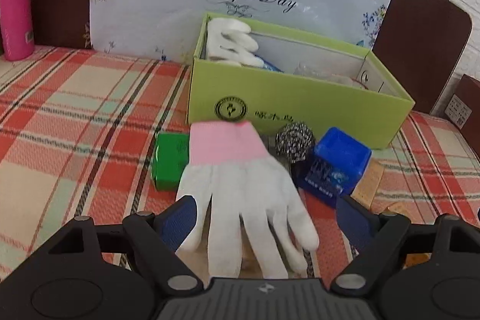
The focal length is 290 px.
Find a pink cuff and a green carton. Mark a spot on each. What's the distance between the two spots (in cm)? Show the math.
Pink cuff: pixel (215, 143), depth ≈ 27.0 cm
Green carton: pixel (266, 98), depth ≈ 30.5 cm
Difference in the image plane ≈ 6.8 cm
Depth difference = 30.5 - 27.0 = 3.5 cm
Straight-line distance = √(difference in the image plane² + depth difference²) = √(6.8² + 3.5²) = 7.6 cm
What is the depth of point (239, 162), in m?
0.257
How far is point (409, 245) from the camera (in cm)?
8.7
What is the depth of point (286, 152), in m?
0.280
